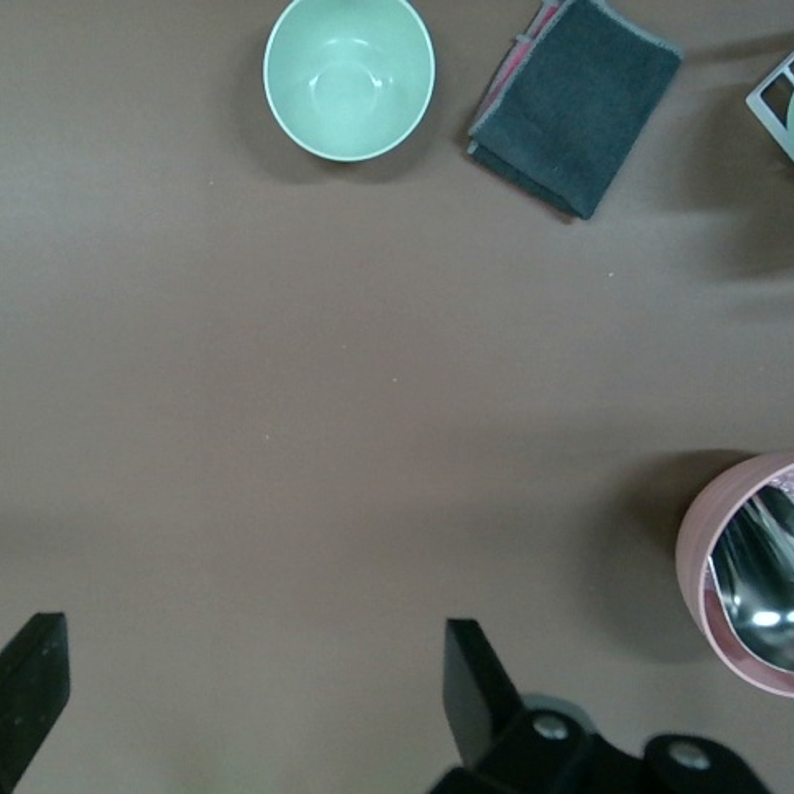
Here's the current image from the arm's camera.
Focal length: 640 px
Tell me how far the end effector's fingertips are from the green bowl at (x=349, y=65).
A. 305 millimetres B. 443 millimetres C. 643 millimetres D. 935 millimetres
B
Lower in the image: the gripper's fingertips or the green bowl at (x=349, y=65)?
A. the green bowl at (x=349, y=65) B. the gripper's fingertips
B
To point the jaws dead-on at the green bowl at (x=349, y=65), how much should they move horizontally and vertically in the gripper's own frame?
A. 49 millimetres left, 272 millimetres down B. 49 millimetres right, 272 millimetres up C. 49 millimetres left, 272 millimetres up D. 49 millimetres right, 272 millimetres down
B
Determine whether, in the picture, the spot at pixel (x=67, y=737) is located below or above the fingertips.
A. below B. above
A
